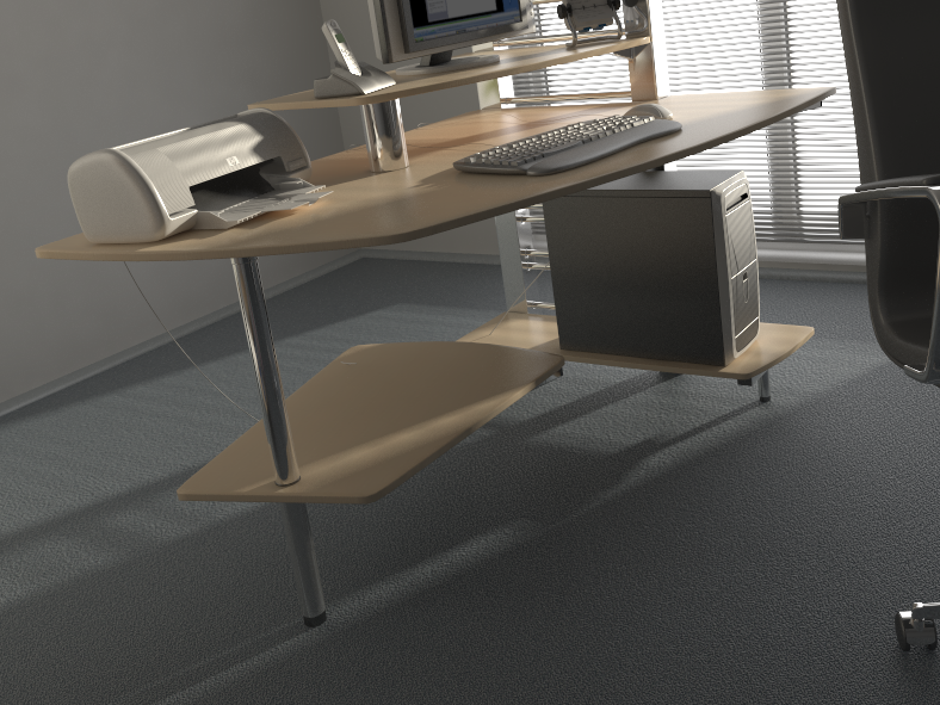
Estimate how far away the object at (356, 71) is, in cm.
216.2
